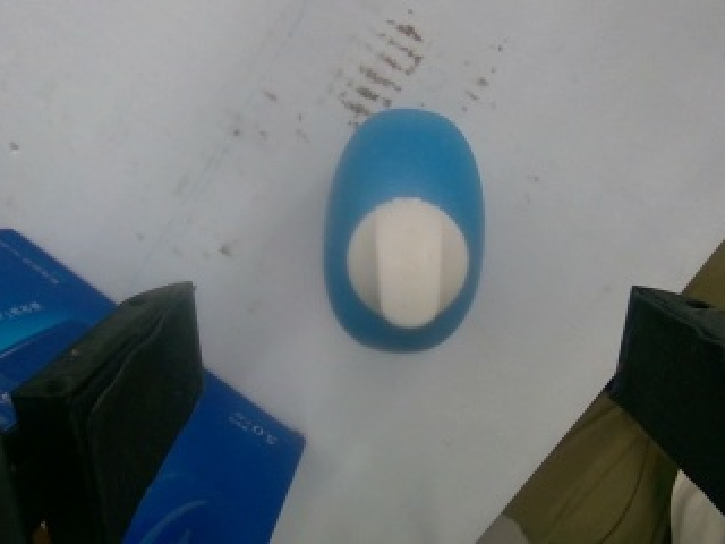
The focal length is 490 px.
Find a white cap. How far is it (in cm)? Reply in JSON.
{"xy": [406, 248], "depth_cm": 12.4}
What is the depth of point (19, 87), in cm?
31.8
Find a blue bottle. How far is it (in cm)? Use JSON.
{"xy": [406, 207], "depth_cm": 13.2}
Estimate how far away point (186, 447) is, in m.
0.254
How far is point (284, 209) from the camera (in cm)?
31.9
